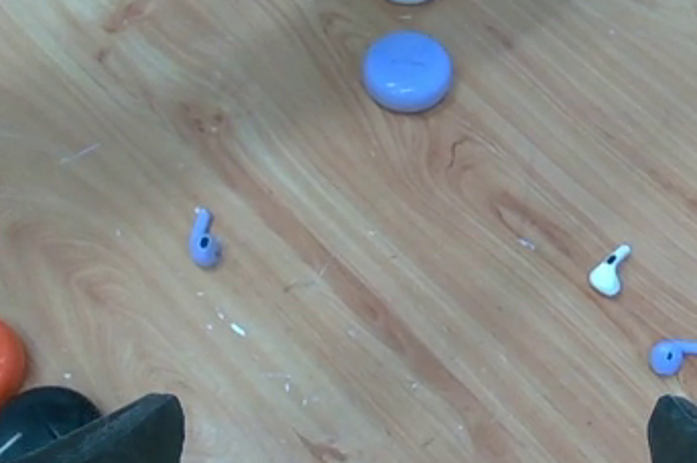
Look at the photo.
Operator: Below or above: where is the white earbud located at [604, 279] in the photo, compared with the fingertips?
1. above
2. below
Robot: 1
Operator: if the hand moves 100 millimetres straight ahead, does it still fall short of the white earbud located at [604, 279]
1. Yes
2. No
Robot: 1
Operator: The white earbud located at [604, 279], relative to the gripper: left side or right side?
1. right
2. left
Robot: 1
